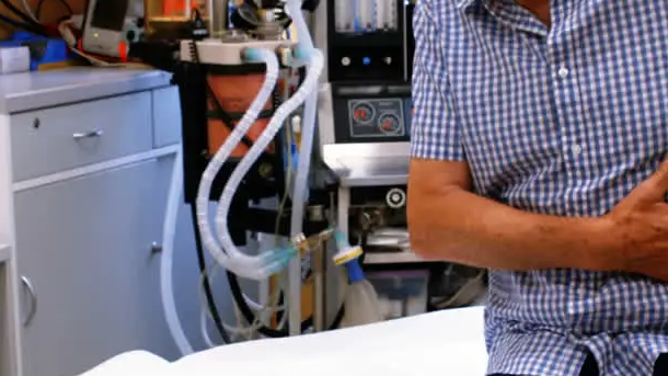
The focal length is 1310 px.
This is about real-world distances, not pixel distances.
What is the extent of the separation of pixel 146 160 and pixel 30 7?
79 cm

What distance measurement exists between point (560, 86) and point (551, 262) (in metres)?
0.23

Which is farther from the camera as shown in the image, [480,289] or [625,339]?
[480,289]

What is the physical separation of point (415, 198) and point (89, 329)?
1.56m

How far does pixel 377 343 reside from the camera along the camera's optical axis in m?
2.16

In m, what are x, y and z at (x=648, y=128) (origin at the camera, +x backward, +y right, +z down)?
(-1.67, 0.41, -0.08)

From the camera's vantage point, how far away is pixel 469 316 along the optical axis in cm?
231

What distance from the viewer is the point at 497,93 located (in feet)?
5.71

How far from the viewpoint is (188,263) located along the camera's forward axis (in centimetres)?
366

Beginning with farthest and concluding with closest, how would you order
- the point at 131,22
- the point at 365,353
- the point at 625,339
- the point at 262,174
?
the point at 131,22 > the point at 262,174 > the point at 365,353 > the point at 625,339

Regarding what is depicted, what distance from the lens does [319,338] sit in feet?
7.20

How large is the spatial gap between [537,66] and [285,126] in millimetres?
1242

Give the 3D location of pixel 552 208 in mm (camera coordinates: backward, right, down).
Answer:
(-1734, 291, 28)

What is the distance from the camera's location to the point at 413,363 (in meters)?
2.07

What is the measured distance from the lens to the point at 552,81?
1.70m

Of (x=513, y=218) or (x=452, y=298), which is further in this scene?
(x=452, y=298)

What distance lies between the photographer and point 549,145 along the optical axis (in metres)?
1.71

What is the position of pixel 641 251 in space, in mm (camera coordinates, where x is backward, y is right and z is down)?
(-1638, 387, 80)

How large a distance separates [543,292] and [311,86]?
1167 mm

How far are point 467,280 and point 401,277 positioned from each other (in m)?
0.17

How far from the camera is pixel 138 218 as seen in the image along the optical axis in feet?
11.1

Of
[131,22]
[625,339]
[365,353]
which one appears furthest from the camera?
[131,22]

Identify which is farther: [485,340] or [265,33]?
[265,33]
